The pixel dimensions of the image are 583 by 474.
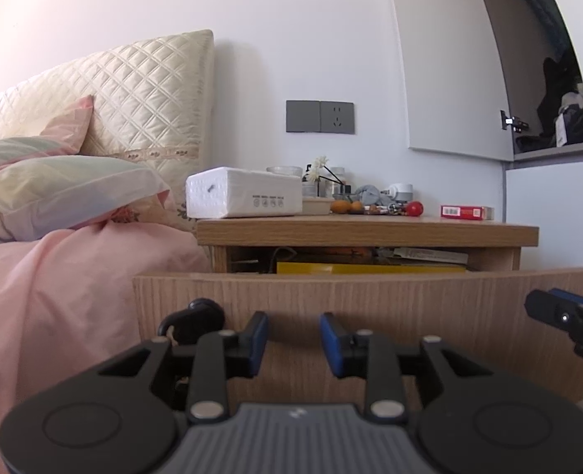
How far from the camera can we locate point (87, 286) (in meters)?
0.224

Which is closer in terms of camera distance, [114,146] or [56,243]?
[56,243]

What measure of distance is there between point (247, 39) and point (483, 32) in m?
0.719

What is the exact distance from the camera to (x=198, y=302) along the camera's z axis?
0.155 meters

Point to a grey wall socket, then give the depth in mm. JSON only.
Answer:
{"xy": [314, 116], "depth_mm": 715}

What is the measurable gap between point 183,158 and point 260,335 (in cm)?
55.9

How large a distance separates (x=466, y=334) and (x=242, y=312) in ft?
0.426

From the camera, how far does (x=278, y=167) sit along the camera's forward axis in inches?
23.73

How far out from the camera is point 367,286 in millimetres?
155

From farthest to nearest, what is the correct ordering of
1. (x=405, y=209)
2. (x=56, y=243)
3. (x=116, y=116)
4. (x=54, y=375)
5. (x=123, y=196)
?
(x=116, y=116) → (x=405, y=209) → (x=123, y=196) → (x=56, y=243) → (x=54, y=375)

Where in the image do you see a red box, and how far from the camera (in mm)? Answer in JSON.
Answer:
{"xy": [465, 211], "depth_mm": 436}

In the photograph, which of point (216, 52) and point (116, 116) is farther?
point (216, 52)

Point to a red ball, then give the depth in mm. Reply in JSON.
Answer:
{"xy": [415, 209], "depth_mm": 513}

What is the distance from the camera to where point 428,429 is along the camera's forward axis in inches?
1.91

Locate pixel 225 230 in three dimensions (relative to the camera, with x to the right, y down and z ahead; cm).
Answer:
(-6.4, -0.7, 29.1)

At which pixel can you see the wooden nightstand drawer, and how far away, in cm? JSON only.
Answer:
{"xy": [384, 300], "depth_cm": 15.5}

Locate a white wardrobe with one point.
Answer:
(571, 204)

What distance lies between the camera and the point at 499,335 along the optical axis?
152 mm

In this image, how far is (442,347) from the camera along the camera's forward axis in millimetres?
86

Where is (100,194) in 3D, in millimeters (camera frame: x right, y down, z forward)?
(-249, -57, 342)

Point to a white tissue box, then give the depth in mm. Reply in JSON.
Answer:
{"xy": [244, 192], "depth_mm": 344}

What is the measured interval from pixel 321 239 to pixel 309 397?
16.0 centimetres

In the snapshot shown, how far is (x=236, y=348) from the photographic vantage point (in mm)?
101
